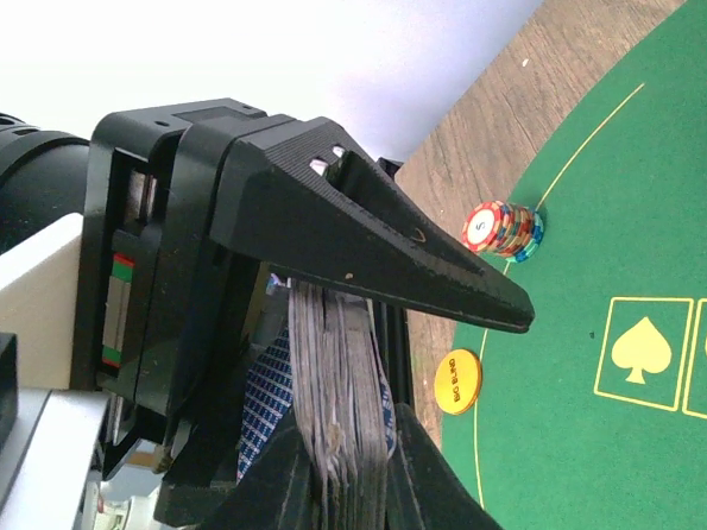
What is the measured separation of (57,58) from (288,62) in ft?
0.937

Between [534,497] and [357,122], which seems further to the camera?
[357,122]

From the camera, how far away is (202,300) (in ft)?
0.343

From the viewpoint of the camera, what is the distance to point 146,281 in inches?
3.79

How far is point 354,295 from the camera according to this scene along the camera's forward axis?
0.324 ft

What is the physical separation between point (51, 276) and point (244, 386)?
0.226 ft

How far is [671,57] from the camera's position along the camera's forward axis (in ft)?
0.953

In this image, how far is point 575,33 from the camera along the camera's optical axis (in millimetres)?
383

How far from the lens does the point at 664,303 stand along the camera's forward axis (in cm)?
24.2

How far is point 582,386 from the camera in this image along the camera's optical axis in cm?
26.7

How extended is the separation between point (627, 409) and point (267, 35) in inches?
20.24

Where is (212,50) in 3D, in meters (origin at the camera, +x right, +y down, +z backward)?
(-0.170, -0.259, -0.550)

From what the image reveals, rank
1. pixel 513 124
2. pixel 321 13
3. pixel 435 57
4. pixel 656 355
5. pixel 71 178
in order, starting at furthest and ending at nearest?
1. pixel 435 57
2. pixel 321 13
3. pixel 513 124
4. pixel 656 355
5. pixel 71 178

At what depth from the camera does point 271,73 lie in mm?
573

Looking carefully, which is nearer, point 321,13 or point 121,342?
point 121,342

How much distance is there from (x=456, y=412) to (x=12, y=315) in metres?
0.314

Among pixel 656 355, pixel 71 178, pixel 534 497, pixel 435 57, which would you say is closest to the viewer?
pixel 71 178

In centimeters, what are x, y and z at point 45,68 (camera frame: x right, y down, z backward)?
(-38.7, -24.7, -56.6)

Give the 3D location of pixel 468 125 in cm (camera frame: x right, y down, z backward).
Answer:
(11.9, -14.5, -48.1)

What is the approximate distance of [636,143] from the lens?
291 millimetres

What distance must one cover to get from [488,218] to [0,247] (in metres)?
0.301

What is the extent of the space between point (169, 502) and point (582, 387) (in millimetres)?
233

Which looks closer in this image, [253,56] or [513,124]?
[513,124]
